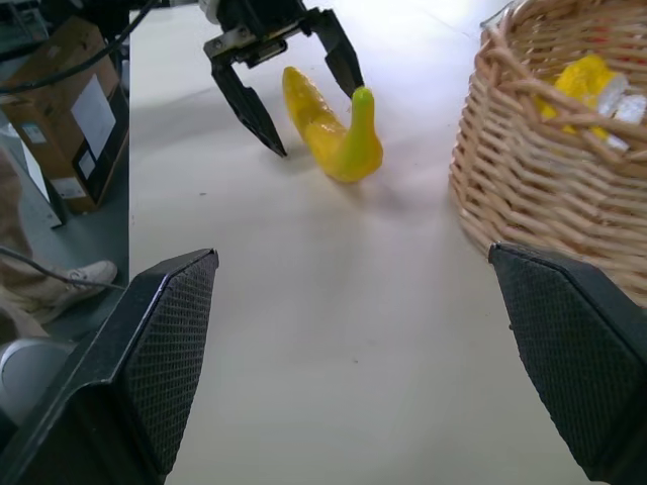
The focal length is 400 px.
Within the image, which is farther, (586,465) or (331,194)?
(331,194)

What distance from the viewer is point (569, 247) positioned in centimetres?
17.9

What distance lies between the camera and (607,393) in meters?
0.06

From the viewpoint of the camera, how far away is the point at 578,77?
0.25m

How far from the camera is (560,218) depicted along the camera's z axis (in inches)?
6.91

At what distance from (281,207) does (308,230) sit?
2.9 centimetres

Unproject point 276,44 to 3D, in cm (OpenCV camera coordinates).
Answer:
(-2.9, -13.5, 27.2)

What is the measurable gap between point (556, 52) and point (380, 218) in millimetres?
164

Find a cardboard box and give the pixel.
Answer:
(71, 112)

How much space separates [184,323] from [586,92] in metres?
0.29

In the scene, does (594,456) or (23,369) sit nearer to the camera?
(594,456)

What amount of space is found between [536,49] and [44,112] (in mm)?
1263

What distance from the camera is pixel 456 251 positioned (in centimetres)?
22.8

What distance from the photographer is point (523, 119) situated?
0.17 m

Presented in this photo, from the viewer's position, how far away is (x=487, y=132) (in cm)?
18.9

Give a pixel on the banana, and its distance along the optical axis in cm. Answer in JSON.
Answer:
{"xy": [329, 125], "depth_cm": 26.6}

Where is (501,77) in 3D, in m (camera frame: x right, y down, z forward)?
(0.084, -0.076, 0.181)

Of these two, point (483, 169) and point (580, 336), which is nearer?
point (580, 336)

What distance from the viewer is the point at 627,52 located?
262 millimetres
